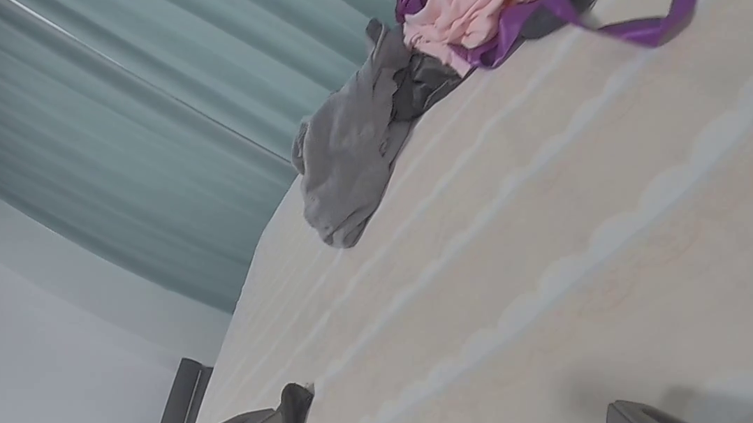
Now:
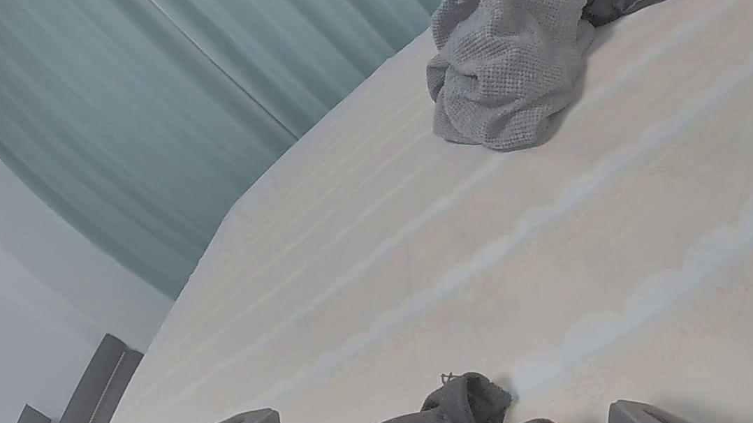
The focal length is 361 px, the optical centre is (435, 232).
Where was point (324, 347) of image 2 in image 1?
[279, 366]
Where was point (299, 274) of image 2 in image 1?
[278, 316]
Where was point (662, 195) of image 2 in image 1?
[365, 299]
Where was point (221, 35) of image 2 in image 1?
[214, 93]
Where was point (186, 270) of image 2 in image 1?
[238, 290]
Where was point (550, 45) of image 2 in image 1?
[347, 181]
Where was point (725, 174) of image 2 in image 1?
[382, 292]
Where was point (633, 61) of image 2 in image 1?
[401, 176]
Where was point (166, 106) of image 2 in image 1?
[185, 161]
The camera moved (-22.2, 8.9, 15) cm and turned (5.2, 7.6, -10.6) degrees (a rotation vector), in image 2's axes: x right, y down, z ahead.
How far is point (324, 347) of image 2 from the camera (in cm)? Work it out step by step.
Match in image 1: (279, 366)
Lens distortion: too large to triangulate
Depth ~ 25.2 cm
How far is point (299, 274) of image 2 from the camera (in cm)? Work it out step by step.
Match in image 1: (278, 316)
Lens distortion: too large to triangulate
Depth ~ 37.8 cm
